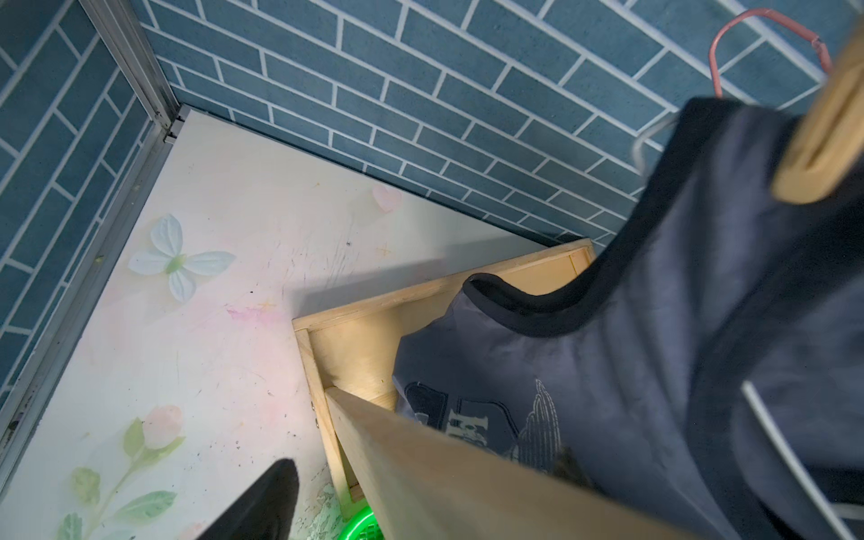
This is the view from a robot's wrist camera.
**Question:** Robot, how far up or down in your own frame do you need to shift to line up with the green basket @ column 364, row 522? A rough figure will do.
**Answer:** 11 in down

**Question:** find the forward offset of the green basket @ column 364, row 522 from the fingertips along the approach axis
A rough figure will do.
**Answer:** approx. 5 in

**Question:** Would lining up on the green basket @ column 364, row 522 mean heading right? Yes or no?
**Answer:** no

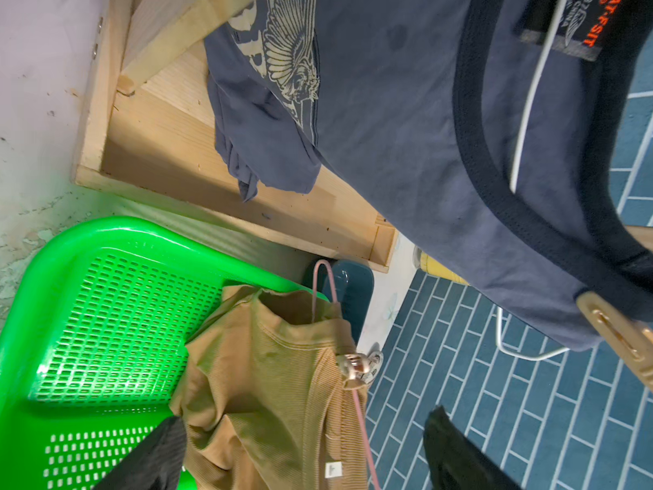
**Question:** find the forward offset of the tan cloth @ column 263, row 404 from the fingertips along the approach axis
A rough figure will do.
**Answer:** approx. 6 in

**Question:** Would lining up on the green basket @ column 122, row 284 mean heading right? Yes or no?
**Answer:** no

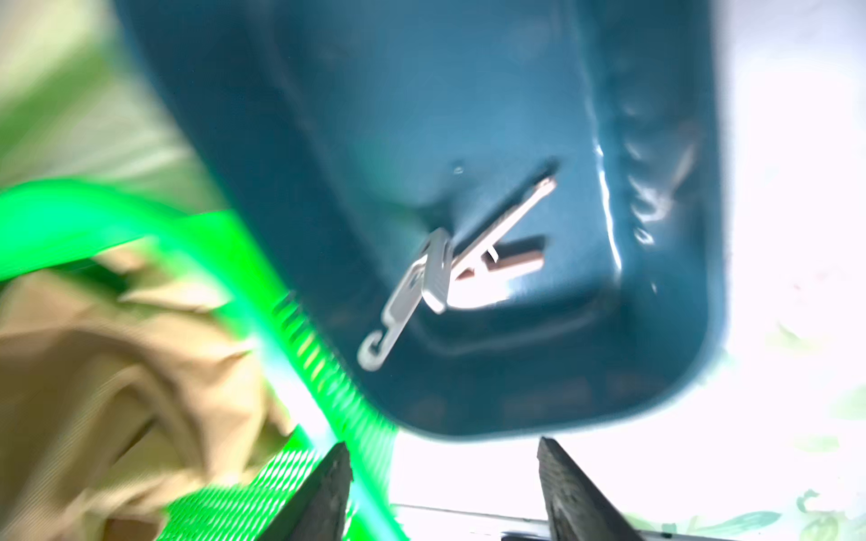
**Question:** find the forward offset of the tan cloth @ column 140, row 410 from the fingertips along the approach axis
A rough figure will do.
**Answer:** approx. 4 in

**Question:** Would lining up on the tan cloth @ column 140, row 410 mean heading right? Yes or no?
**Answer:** no

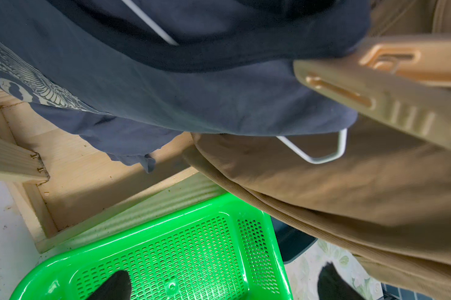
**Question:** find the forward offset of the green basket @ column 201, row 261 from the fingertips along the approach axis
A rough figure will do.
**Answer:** approx. 8 in

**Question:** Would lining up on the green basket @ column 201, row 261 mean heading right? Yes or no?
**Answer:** no

